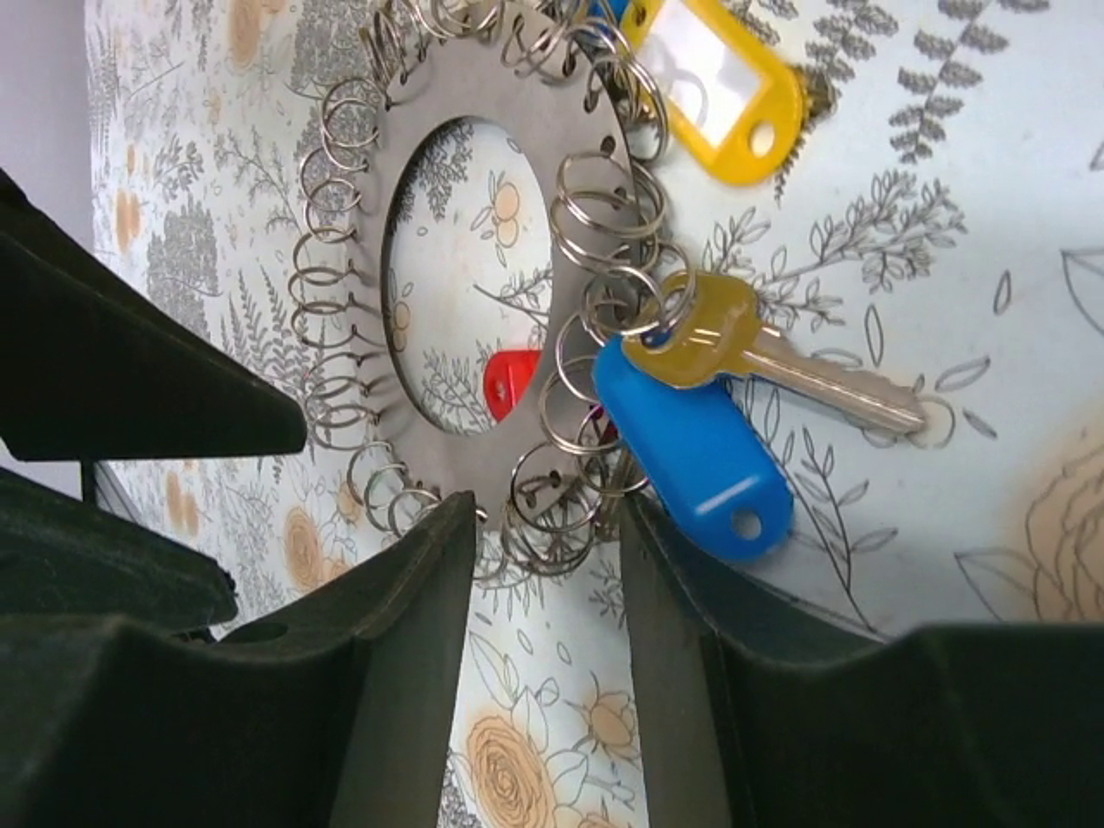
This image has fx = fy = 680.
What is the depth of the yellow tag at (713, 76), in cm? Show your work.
Actual size: about 2.1 cm
Opposite edges: (670, 120), (755, 35)
Apparent size = sqrt((755 - 670)^2 + (120 - 35)^2) = 120 px
Distance from the camera = focal length * actual size / apparent size = 680 * 2.1 / 120 = 11.9 cm
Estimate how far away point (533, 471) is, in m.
0.173
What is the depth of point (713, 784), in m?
0.065
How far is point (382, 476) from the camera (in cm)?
23.8
